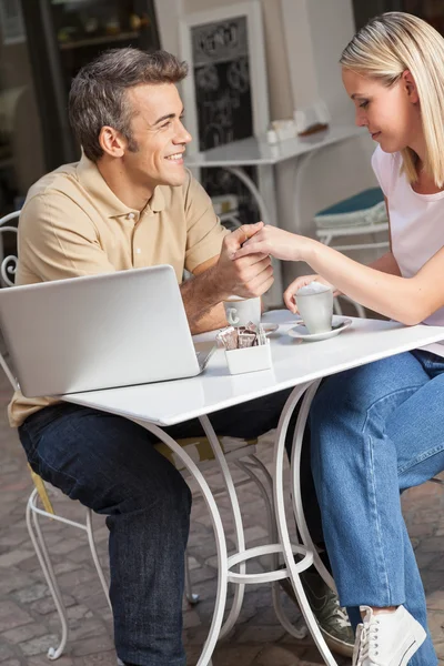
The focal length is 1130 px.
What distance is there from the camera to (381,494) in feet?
7.34

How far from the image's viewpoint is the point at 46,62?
7.88 m

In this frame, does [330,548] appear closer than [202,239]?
Yes

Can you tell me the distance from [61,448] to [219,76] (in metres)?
3.84

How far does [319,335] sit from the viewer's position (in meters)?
2.28

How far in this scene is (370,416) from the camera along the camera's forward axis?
228 centimetres

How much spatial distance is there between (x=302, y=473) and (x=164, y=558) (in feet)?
1.60

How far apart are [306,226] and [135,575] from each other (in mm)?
3947

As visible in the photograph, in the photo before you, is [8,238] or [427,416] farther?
[8,238]

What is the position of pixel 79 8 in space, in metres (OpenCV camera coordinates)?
(-1.00, -2.28, 7.92)

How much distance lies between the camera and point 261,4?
5844mm

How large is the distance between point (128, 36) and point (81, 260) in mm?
5709

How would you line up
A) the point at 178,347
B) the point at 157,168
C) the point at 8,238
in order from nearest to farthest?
1. the point at 178,347
2. the point at 157,168
3. the point at 8,238

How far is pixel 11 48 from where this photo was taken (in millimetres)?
7898

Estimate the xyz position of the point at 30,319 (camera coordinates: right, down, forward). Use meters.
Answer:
(-0.37, -0.03, 2.20)

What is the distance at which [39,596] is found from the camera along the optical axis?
3.29 m

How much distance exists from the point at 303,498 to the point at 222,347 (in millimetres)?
505

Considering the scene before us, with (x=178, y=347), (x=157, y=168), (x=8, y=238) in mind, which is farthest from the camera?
(x=8, y=238)

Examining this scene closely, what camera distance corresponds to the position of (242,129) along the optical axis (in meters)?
6.06

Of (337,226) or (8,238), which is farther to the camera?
(8,238)

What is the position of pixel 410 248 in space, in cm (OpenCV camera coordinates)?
(42, -19, 254)

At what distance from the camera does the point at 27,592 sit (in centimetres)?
333

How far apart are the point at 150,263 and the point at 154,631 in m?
0.89
